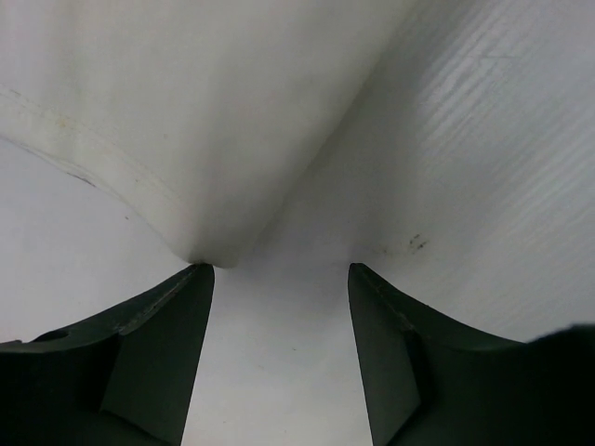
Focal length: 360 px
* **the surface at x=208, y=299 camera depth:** 14.9 centimeters
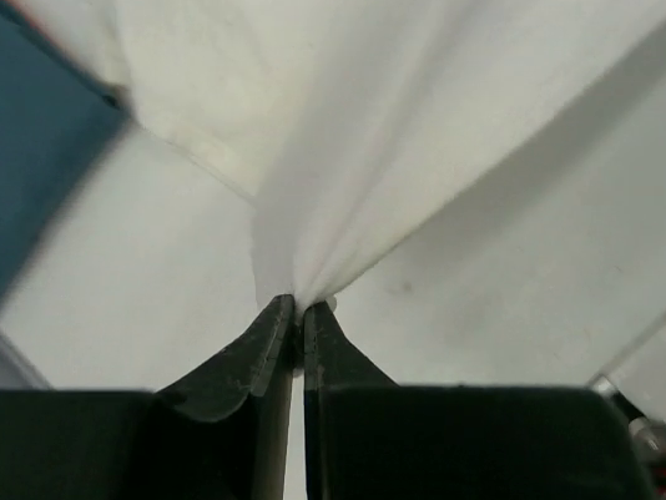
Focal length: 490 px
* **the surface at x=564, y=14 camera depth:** 33.2 centimeters
